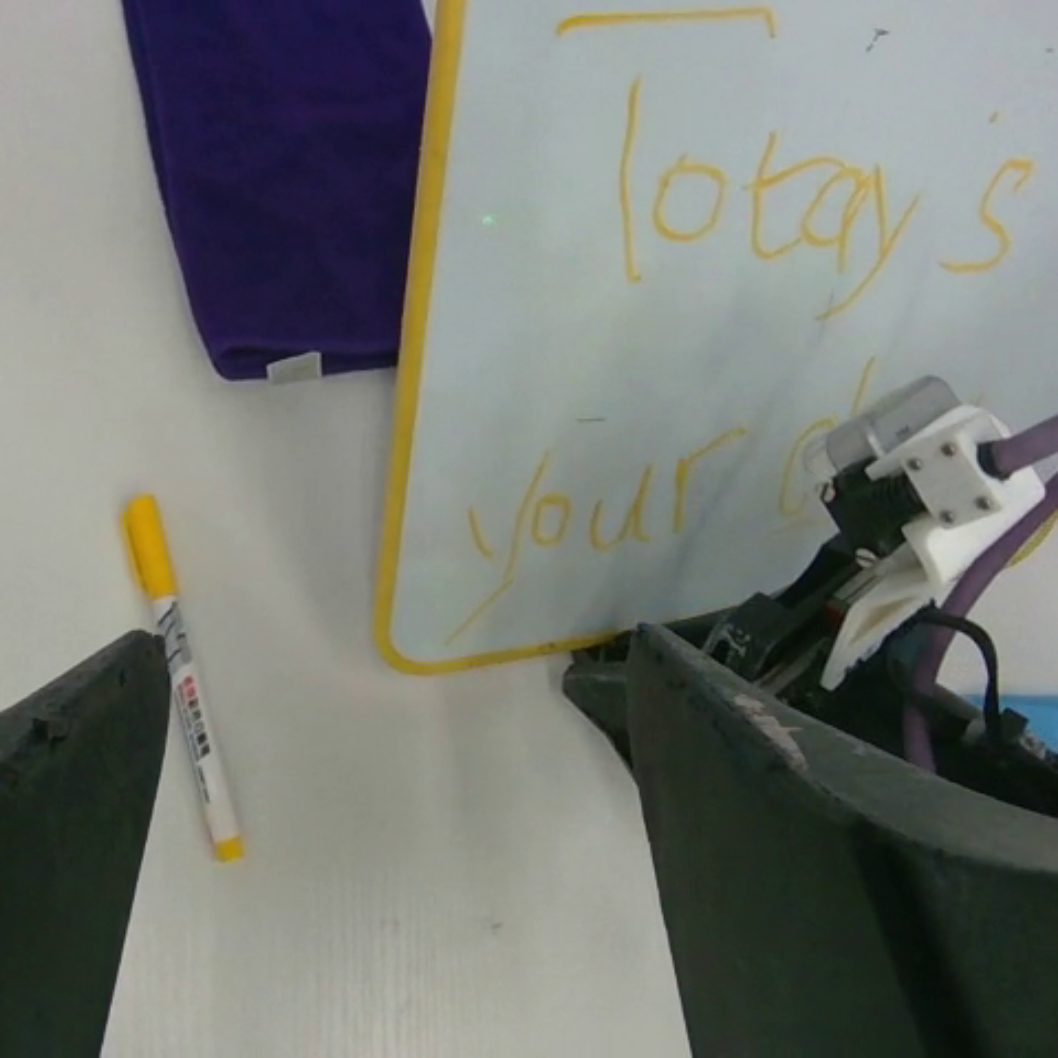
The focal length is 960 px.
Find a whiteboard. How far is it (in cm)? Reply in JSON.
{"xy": [792, 203], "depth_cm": 30.8}
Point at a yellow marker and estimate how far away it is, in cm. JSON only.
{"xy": [142, 512], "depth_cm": 36.8}
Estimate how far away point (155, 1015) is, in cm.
32.2
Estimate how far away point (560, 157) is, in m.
0.275
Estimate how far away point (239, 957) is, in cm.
33.5
